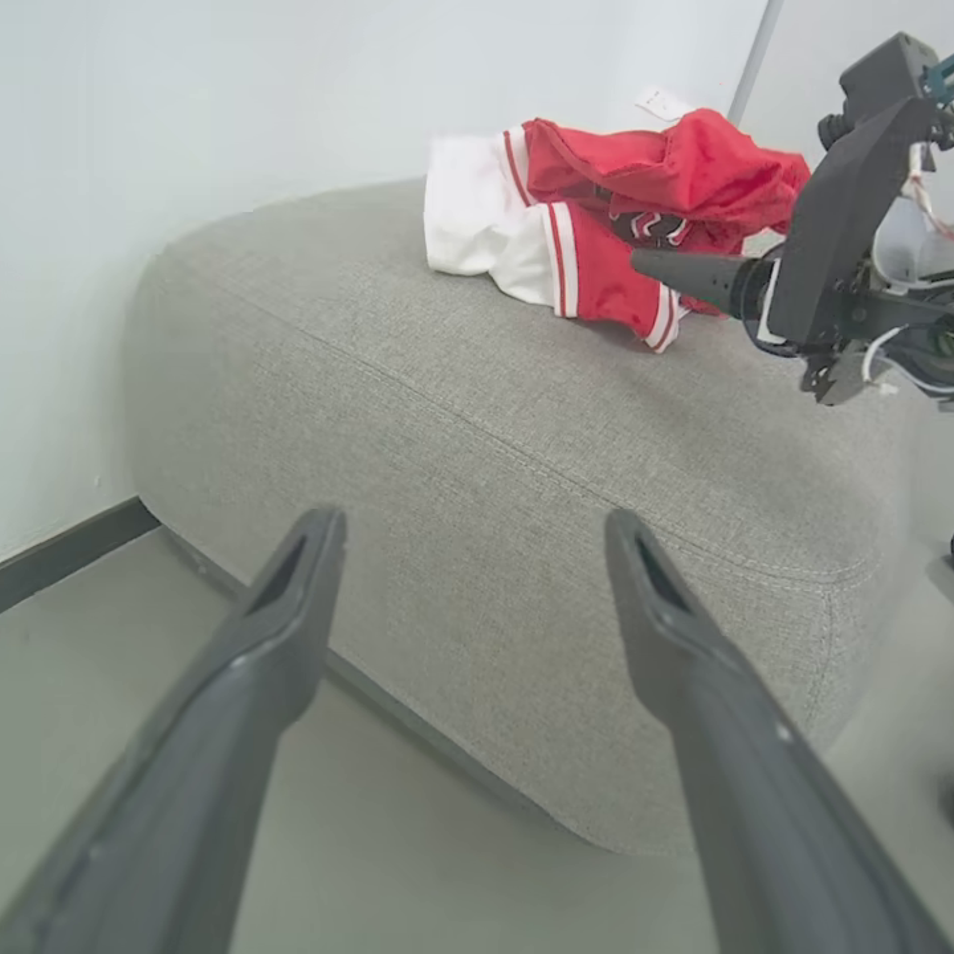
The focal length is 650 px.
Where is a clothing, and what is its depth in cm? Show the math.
Position in the image: (550, 196)
Opposite edges: (439, 140), (739, 251)
Apparent span = √((739 - 439)² + (251 - 140)²) = 320 px
Physical span ≈ 20.1 cm
Depth = focal length × physical span / apparent span = 650 × 20.1 / 320 = 40.8 cm
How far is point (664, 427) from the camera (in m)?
0.363
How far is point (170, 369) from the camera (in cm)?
44.9
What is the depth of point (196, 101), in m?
0.488
